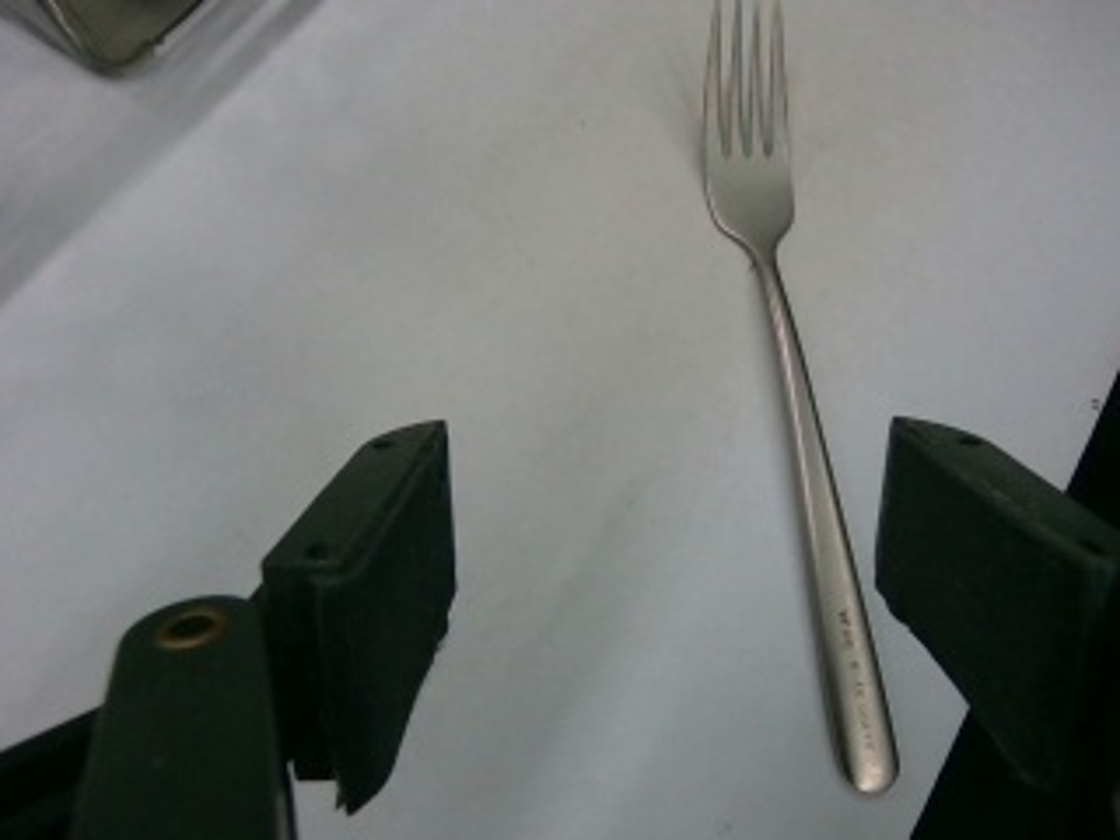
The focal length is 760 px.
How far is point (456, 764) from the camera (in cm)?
15.7
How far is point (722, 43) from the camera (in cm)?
21.9
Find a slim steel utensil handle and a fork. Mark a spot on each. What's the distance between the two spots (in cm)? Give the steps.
Slim steel utensil handle: pixel (848, 656), depth: about 17.0 cm
Fork: pixel (747, 99), depth: about 21.4 cm
Offset in the image plane: about 14.4 cm
Depth offset = 21.4 - 17.0 = 4.4 cm
Straight-line distance = sqrt(offset in the image plane^2 + depth offset^2) = sqrt(14.4^2 + 4.4^2) = 15.1 cm
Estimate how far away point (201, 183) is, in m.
0.191
